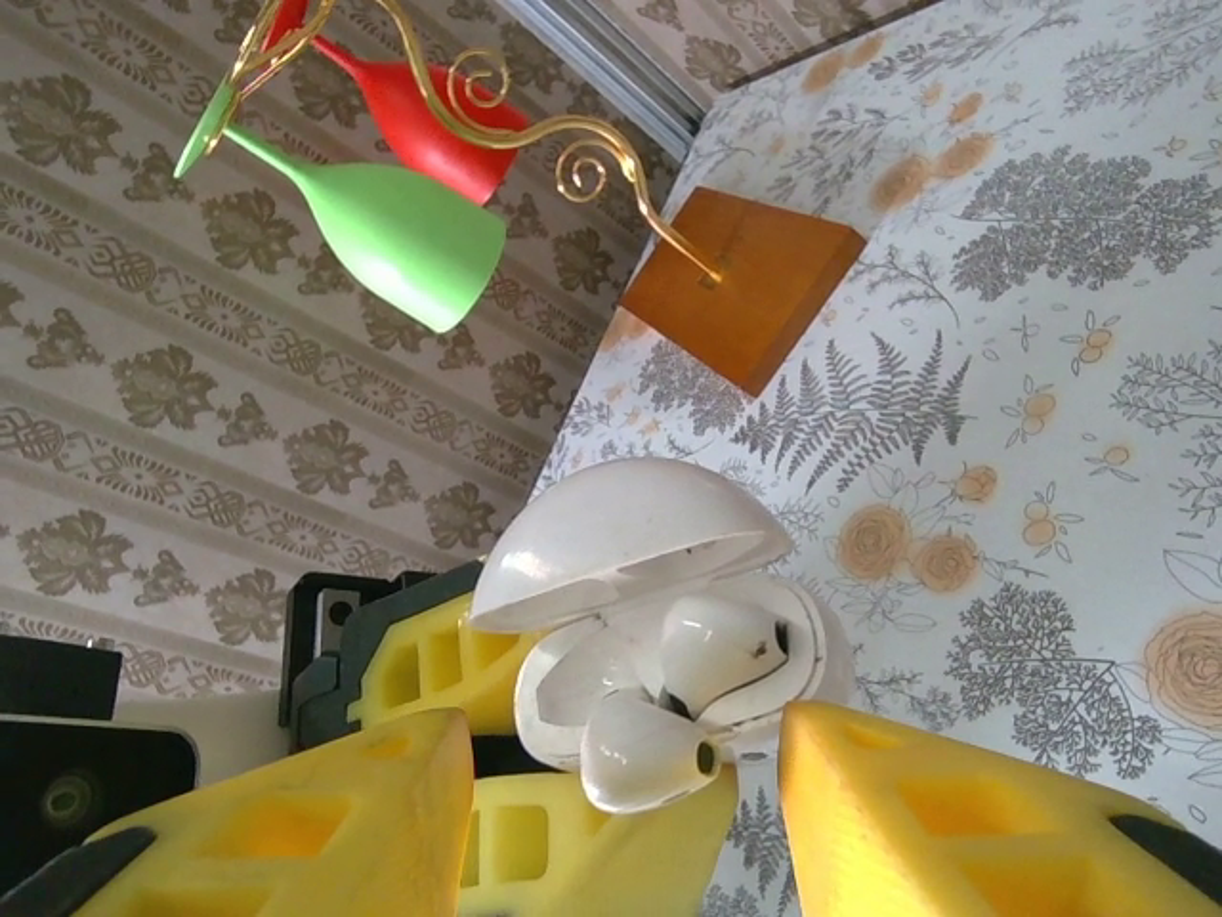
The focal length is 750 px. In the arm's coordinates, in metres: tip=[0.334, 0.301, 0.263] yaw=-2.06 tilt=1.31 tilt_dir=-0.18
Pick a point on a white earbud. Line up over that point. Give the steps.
White earbud: at (722, 644)
Going straight down, the gripper lands at: (625, 742)
Offset right in the picture ≈ 0.015 m
Offset up in the picture ≈ 0.008 m
Picture right, in the arm's axes = (cos(yaw), sin(yaw)) = (cos(-2.06), sin(-2.06)) = (-0.470, -0.883)
Picture up, in the arm's axes = (-sin(yaw), cos(yaw)) = (0.883, -0.470)
Move = offset right × picture right + offset up × picture up = 0.015 × (-0.470, -0.883) + 0.008 × (0.883, -0.470) = (0.000, -0.017) m
Goal = tip + move = (0.334, 0.301) + (0.000, -0.017) = (0.334, 0.284) m
Distance to move = √(0.000² + (-0.017)²) = 0.017 m
Lined up to begin with (within 0.02 m)? 0.017 < 0.02, so yes
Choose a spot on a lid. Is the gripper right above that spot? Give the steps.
Lid: at (631, 530)
Going straight down, the gripper lands at: (625, 742)
Offset right in the picture ≈ 0.013 m
Offset up in the picture ≈ 0.020 m
Picture right, in the arm's axes = (cos(yaw), sin(yaw)) = (cos(-2.06), sin(-2.06)) = (-0.470, -0.883)
Picture up, in the arm's axes = (-sin(yaw), cos(yaw)) = (0.883, -0.470)
Move = offset right × picture right + offset up × picture up = 0.013 × (-0.470, -0.883) + 0.020 × (0.883, -0.470) = (0.012, -0.021) m
Goal = tip + move = (0.334, 0.301) + (0.012, -0.021) = (0.346, 0.280) m
Distance to move = √(0.012² + (-0.021)²) = 0.024 m
Lined up (within 0.02 m)? 0.024 ≥ 0.02, so no
